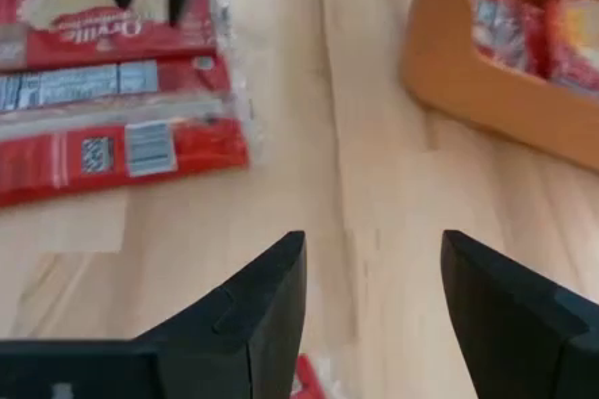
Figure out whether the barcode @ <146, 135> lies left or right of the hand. I'm going with left.
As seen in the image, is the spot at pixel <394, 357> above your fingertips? Nope.
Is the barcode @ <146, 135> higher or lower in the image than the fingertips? In the image, the barcode @ <146, 135> appears higher than the fingertips.
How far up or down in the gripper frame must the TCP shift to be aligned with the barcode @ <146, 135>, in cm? The up/down move of the end effector in its own frame that lines it up with the barcode @ <146, 135> is 2.1 cm down.
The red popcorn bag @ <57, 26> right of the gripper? Nope
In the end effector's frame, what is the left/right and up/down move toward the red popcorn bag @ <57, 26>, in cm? It's 21.7 cm to the left and 4.4 cm up.
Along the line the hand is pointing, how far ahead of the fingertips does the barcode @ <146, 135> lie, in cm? Still 17.6 cm.
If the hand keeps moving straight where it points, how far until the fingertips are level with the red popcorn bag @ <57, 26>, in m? The red popcorn bag @ <57, 26>: 0.239 m.
